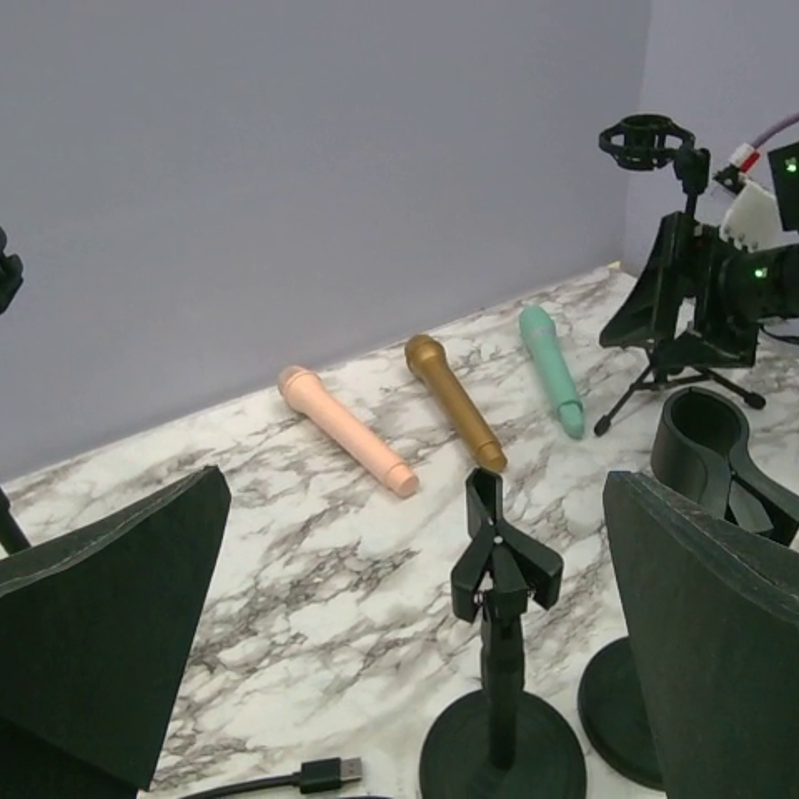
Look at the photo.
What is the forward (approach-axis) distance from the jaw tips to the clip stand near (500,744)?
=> 1.5 cm
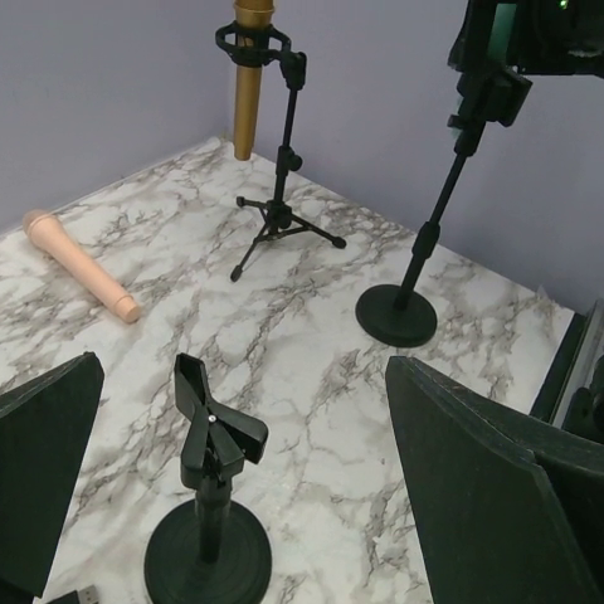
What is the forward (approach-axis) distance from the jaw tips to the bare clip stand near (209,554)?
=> 2.1 cm
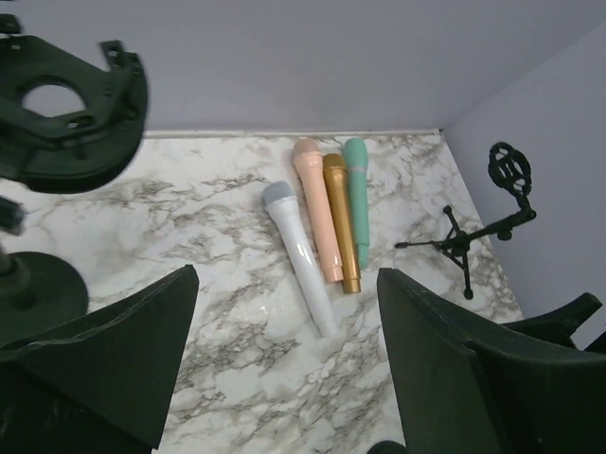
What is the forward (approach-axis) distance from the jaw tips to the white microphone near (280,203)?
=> 29.2 cm
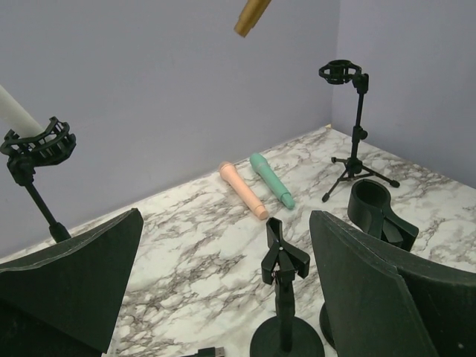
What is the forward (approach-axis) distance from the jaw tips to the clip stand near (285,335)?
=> 1.1 cm
